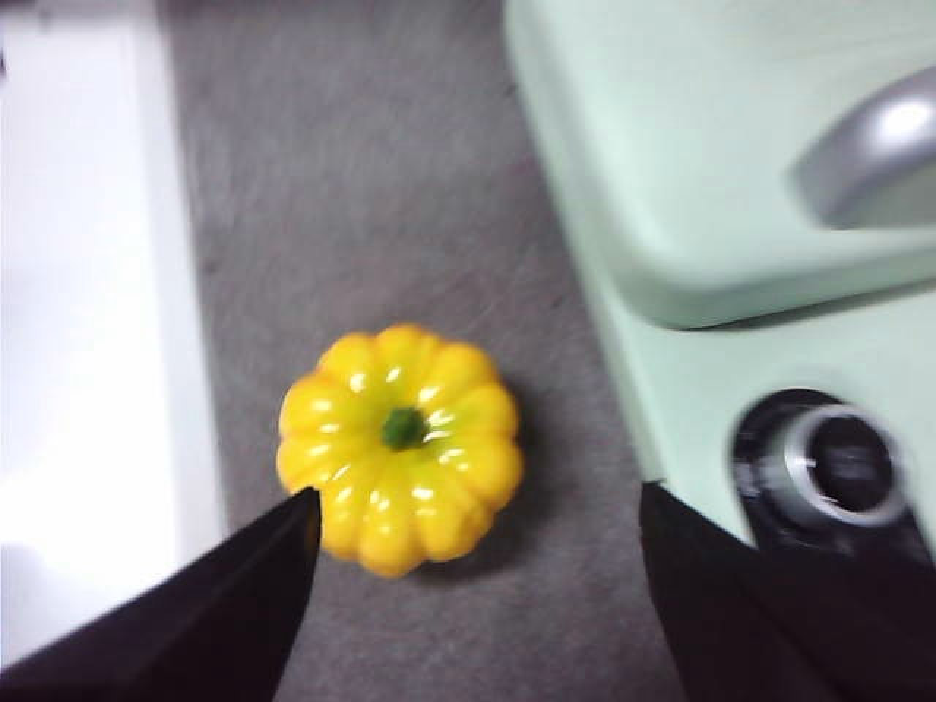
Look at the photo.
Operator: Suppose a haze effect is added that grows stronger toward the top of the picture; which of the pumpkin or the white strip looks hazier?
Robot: the white strip
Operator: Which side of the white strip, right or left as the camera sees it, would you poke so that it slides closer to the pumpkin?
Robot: left
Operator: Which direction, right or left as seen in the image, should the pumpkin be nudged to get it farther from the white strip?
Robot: right
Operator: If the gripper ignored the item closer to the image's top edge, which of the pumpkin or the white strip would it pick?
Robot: the pumpkin
